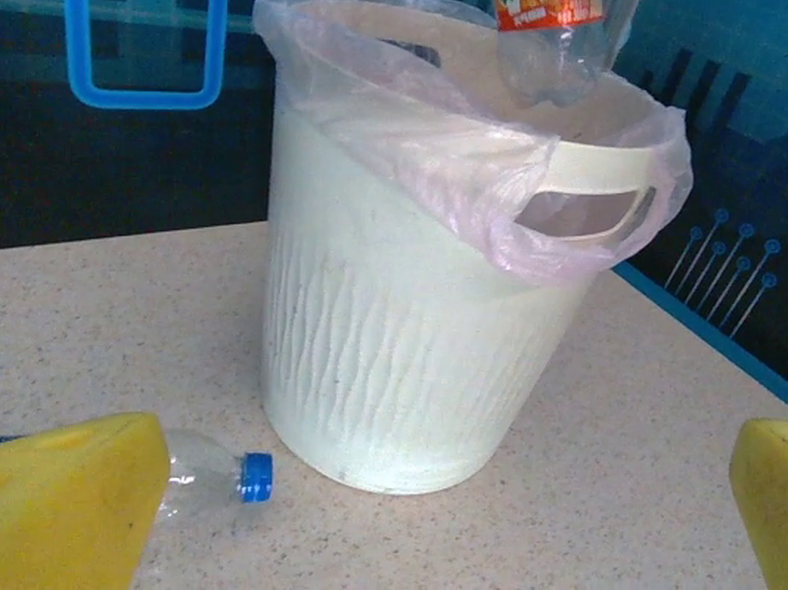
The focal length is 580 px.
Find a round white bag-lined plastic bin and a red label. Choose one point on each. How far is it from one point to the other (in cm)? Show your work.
Round white bag-lined plastic bin: at (397, 339), depth ≈ 33.0 cm
Red label: at (552, 9), depth ≈ 29.5 cm
Difference across the image ≈ 19.5 cm
Depth difference = 33.0 - 29.5 = 3.5 cm
Straight-line distance = √(difference across the image² + depth difference²) = √(19.5² + 3.5²) = 19.8 cm
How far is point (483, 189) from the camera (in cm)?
26.7
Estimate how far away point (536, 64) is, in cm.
32.5
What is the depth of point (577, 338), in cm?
65.6
